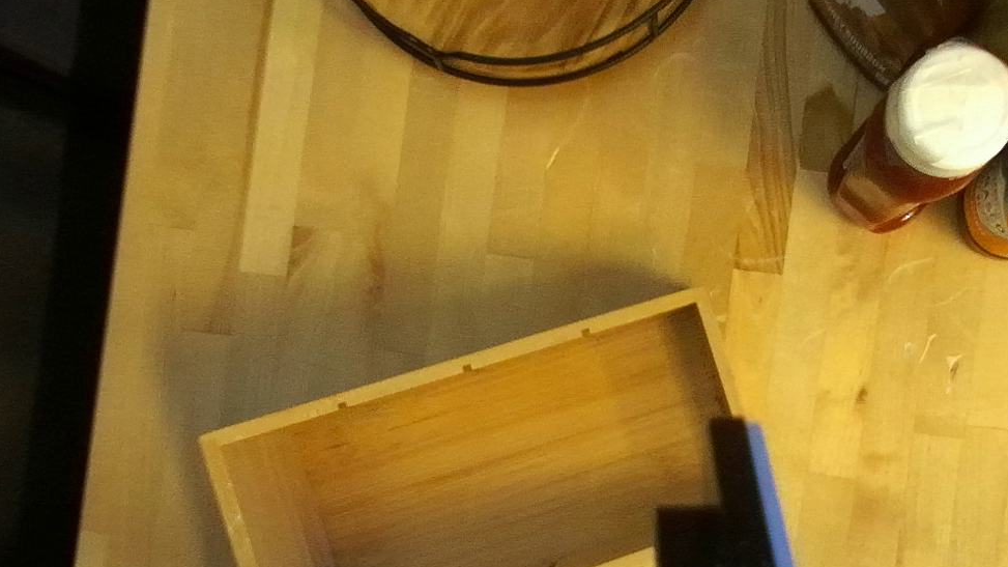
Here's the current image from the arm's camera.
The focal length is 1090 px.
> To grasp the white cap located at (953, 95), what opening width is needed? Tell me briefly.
I'd put it at 0.058 m.
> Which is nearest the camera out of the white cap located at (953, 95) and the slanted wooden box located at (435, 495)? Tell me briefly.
The white cap, I think.
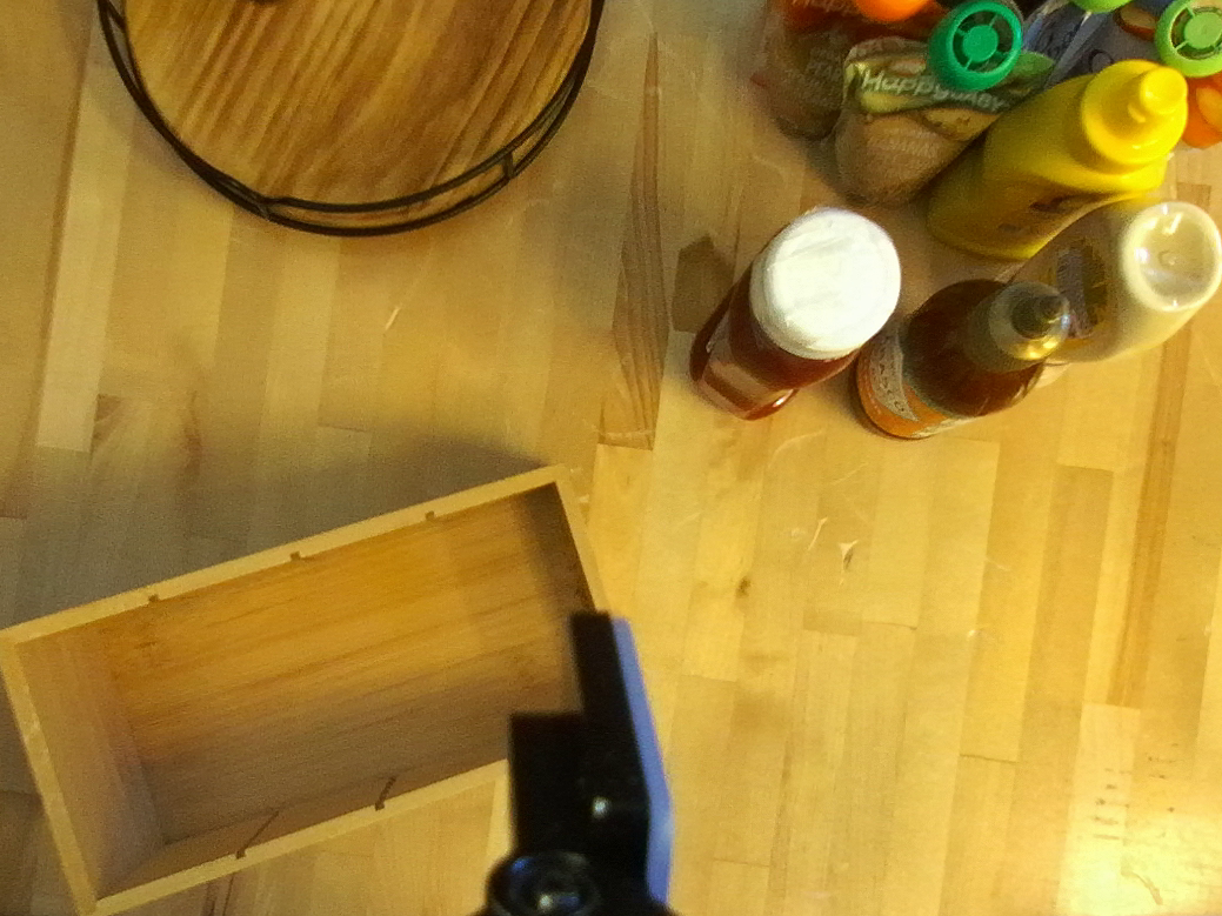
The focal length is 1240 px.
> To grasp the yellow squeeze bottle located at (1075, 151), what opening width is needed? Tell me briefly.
I'd put it at 0.053 m.
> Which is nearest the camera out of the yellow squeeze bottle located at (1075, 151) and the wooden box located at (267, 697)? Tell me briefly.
The yellow squeeze bottle, I think.
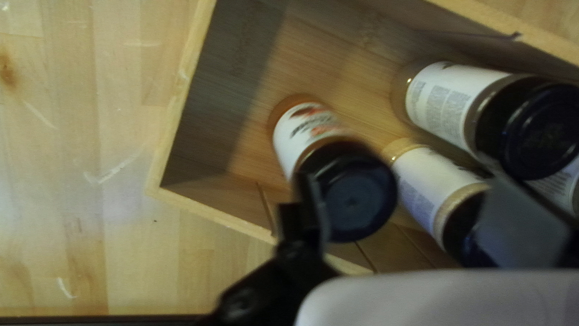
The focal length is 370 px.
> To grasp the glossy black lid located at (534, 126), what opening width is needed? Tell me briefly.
I'd put it at 0.044 m.
